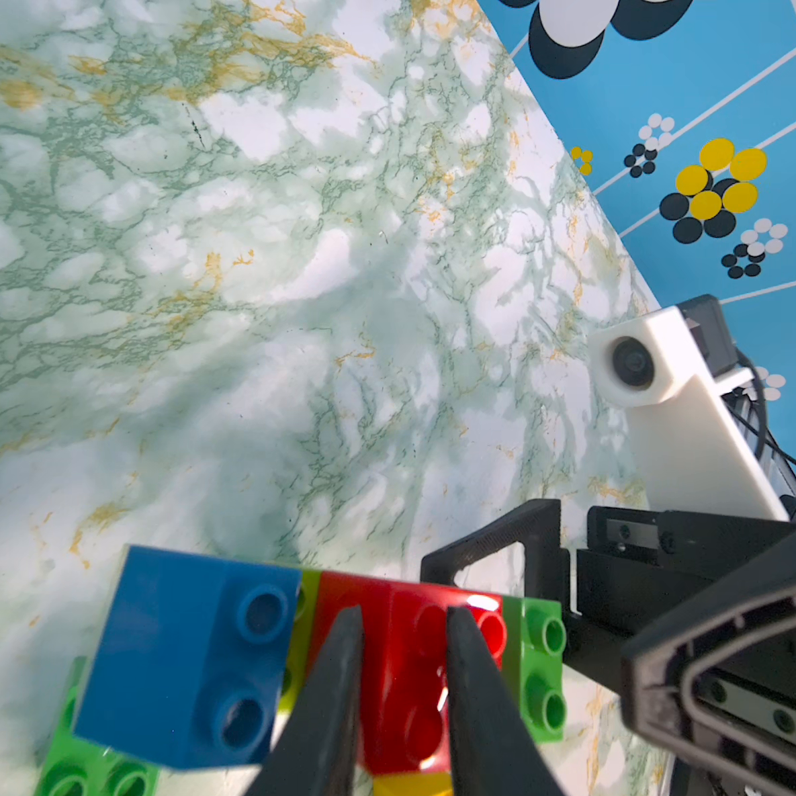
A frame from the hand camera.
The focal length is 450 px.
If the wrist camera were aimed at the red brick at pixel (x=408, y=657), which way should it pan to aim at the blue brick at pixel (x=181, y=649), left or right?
left
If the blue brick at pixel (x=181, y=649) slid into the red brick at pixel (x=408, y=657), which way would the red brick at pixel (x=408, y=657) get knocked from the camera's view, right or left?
right
